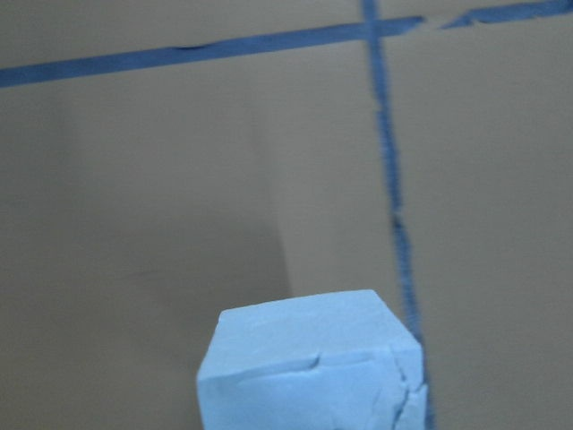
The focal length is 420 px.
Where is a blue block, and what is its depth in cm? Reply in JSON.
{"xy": [323, 362], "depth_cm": 11.4}
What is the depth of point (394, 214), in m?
0.23
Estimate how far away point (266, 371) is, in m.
0.11
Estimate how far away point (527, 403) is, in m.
0.23
